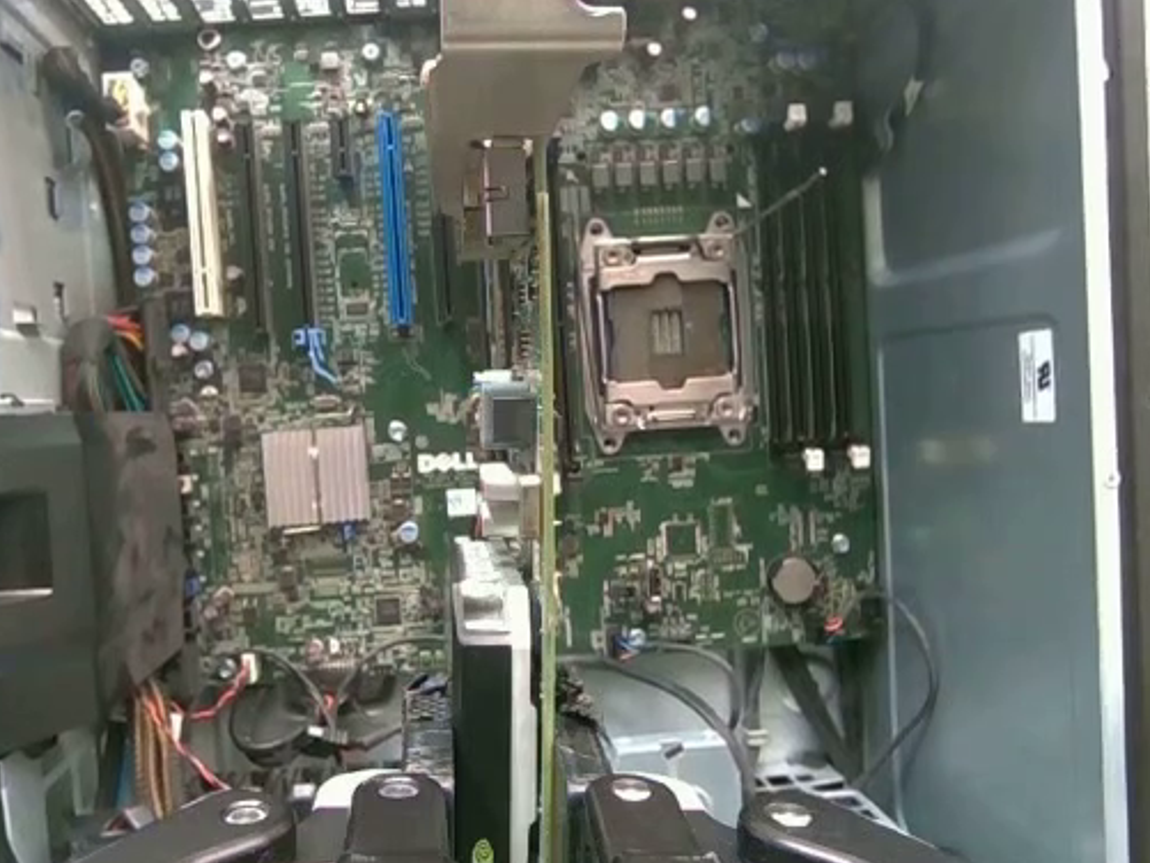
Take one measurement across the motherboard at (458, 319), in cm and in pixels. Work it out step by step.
Physical span ≈ 31.0 cm
Opposite edges: (152, 341), (862, 291)
Span in the image = √((862 - 152)² + (341 - 291)²) = 712 px
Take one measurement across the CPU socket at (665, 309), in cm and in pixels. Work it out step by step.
Physical span ≈ 8.3 cm
Opposite edges: (661, 238), (672, 428)
Span in the image = √((672 - 661)² + (428 - 238)²) = 190 px
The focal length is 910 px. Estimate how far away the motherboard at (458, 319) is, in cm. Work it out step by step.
Distance from the camera = focal length × physical span / span in the image = 910 × 31.0 / 712 = 39.6 cm
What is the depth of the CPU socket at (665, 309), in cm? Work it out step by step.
Distance from the camera = focal length × physical span / span in the image = 910 × 8.3 / 190 = 39.8 cm
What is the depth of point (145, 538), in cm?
32.7
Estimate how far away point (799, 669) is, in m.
0.419
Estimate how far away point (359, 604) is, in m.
0.400
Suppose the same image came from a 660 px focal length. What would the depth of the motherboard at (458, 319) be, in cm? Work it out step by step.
Distance from the camera = focal length × physical span / span in the image = 660 × 31.0 / 712 = 28.7 cm
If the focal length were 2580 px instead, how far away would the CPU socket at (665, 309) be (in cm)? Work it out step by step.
Distance from the camera = focal length × physical span / span in the image = 2580 × 8.3 / 190 = 112.7 cm
